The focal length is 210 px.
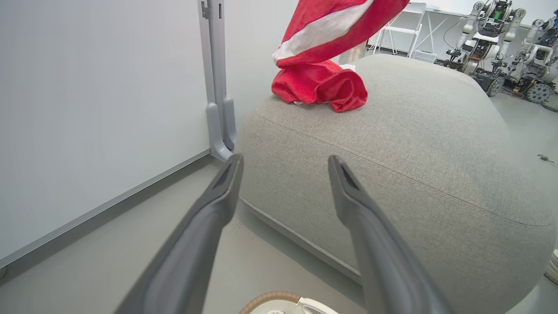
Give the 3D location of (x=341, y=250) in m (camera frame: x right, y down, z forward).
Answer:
(0.112, 0.182, 0.384)

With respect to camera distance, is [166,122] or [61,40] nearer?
[61,40]

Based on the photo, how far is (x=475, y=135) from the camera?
1.176 feet

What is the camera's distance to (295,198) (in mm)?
395

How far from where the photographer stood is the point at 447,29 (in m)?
2.361

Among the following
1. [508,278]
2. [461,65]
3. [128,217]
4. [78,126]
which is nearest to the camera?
[508,278]

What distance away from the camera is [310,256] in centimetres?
49.5

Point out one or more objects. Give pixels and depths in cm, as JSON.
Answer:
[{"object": "wall", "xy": [87, 109], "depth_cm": 39.5}, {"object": "grey post", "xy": [218, 87], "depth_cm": 65.2}]

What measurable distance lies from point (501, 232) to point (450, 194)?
72 millimetres

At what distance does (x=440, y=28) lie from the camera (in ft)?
7.883

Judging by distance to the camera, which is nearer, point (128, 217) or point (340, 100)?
point (340, 100)

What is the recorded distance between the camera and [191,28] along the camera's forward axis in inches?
20.12

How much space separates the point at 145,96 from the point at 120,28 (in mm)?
140

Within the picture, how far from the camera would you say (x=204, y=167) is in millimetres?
713

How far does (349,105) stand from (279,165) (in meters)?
0.172

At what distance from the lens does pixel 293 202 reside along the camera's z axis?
0.402 meters

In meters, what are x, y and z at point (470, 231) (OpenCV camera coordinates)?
(0.248, 0.105, 0.265)

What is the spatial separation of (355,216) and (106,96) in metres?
0.518
